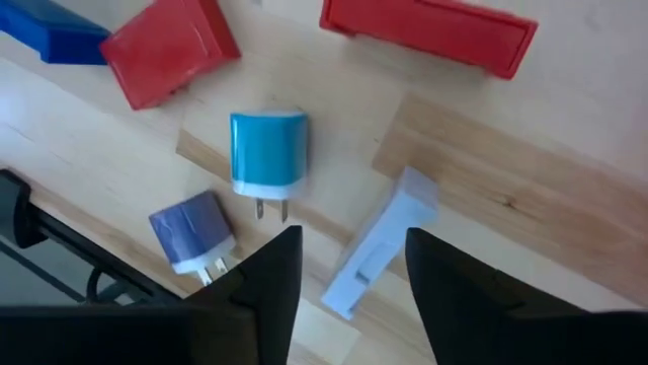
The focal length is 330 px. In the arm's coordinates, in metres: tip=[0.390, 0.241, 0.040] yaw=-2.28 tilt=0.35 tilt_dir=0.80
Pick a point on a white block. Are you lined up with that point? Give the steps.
White block: at (380, 243)
Spot straight below the gripper: (370, 215)
Error right in the picture ≈ 0.006 m
Error up in the picture ≈ -0.007 m
Picture right, in the arm's axes = (cos(yaw), sin(yaw)) = (cos(-2.28), sin(-2.28)) = (-0.651, -0.759)
Picture up, in the arm's axes = (-sin(yaw), cos(yaw)) = (0.759, -0.651)
Move = error right × picture right + error up × picture up = 0.006 × (-0.651, -0.759) + (-0.007) × (0.759, -0.651) = (-0.009, 0.000) m
Goal = tip + move = (0.390, 0.241) + (-0.009, 0.000) = (0.381, 0.241) m
Length of the move = √((-0.009)² + 0.000²) = 0.009 m
Lined up (within 0.02 m)? 0.009 < 0.02, so yes
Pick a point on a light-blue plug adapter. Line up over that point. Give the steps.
Light-blue plug adapter: at (265, 153)
Spot straight below the gripper: (370, 215)
Error right in the picture ≈ -0.043 m
Error up in the picture ≈ 0.021 m
Picture right, in the arm's axes = (cos(yaw), sin(yaw)) = (cos(-2.28), sin(-2.28)) = (-0.651, -0.759)
Picture up, in the arm's axes = (-sin(yaw), cos(yaw)) = (0.759, -0.651)
Move = error right × picture right + error up × picture up = -0.043 × (-0.651, -0.759) + 0.021 × (0.759, -0.651) = (0.044, 0.019) m
Goal = tip + move = (0.390, 0.241) + (0.044, 0.019) = (0.434, 0.260) m
Length of the move = √(0.044² + 0.019²) = 0.048 m
Lined up already (within 0.02 m)? 0.048 ≥ 0.02, so no
